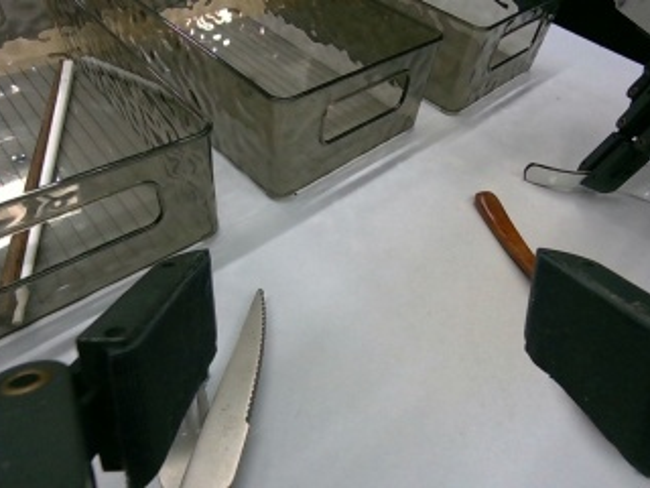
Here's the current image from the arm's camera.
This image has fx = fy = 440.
depth of the point at (447, 51): 35 centimetres
estimated 3D distance, the point at (447, 51) to the serrated knife at (232, 405): 31 centimetres
distant one of the serrated knife at (232, 405), the point at (145, 405): The serrated knife at (232, 405)
